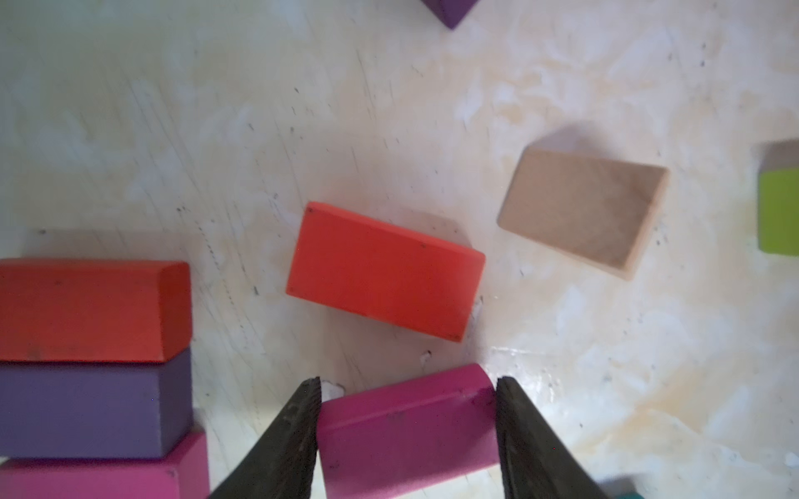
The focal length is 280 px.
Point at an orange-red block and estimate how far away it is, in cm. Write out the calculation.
Position in the image: (373, 269)
Edges: (297, 246), (474, 296)
Size in the image = sqrt((474 - 297)^2 + (296 - 246)^2) = 184 px
Physical size: about 5.9 cm
Depth = focal length * physical size / size in the image = 280 * 5.9 / 184 = 9.0 cm
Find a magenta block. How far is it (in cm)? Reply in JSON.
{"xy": [406, 435], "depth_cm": 8.9}
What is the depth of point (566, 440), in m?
0.11
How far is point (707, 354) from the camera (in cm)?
11.4
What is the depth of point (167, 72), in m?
0.10
